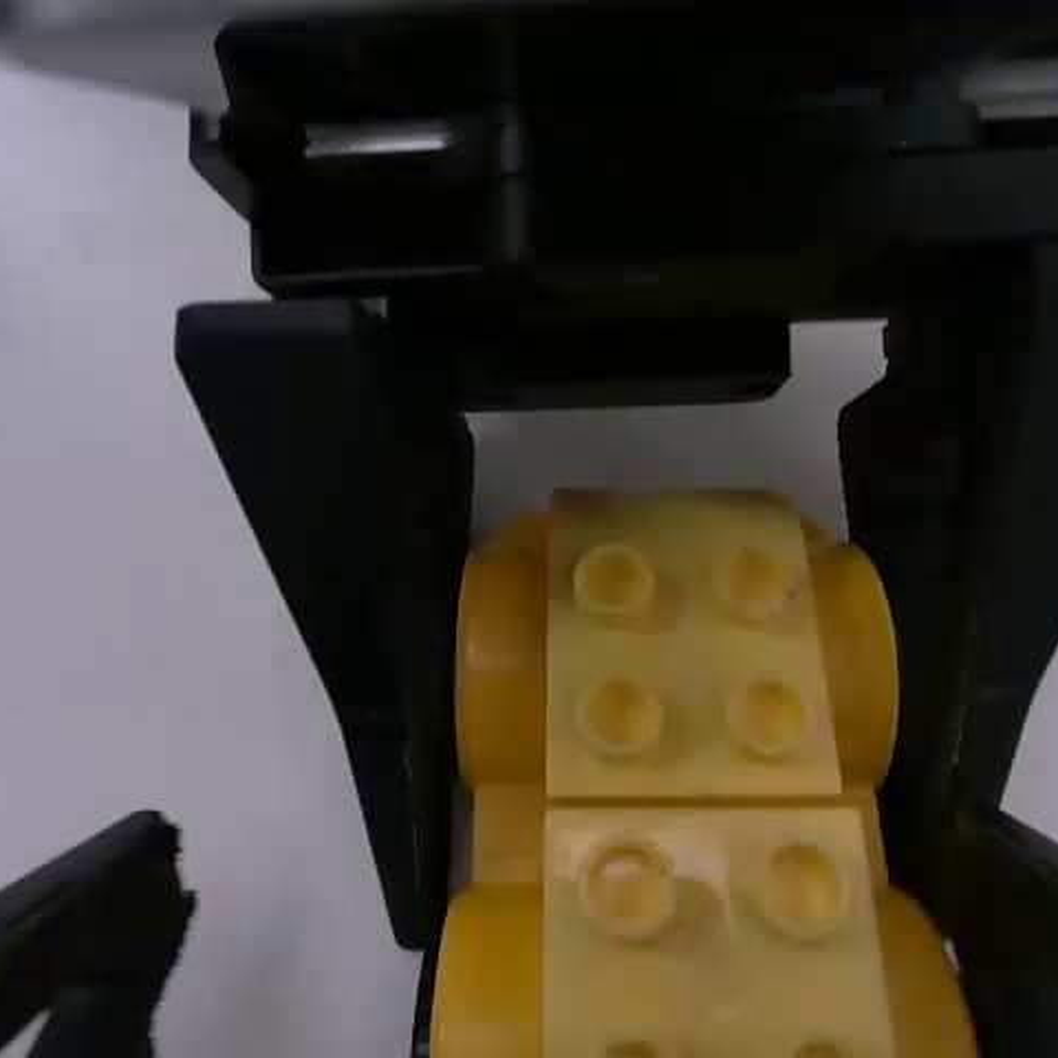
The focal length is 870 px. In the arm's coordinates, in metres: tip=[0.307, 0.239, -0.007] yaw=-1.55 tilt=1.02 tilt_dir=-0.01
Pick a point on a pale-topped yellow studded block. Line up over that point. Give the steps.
Pale-topped yellow studded block: at (688, 684)
Where the gripper would land: (562, 856)
Error right in the image ≈ 0.014 m
Error up in the image ≈ 0.018 m
Image right, in the arm's axes = (cos(yaw), sin(yaw)) = (cos(-1.55), sin(-1.55)) = (0.021, -1.000)
Image up, in the arm's axes = (-sin(yaw), cos(yaw)) = (1.000, 0.021)
Move = error right × image right + error up × image up = 0.014 × (0.021, -1.000) + 0.018 × (1.000, 0.021) = (0.018, -0.014) m
Target = tip + move = (0.307, 0.239) + (0.018, -0.014) = (0.325, 0.225) m
Distance to move = √(0.018² + (-0.014)²) = 0.023 m
Lined up before moving (within 0.02 m)? 0.023 ≥ 0.02, so no
